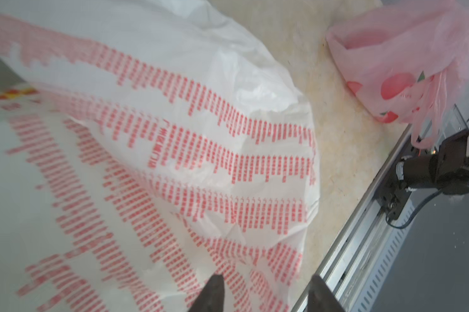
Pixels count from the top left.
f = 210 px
**Question:** If I'm the end effector, what's the offset to the pink bag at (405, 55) from my fingertips?
**Answer:** Looks like 8.7 in right, 2.9 in up and 11.3 in forward.

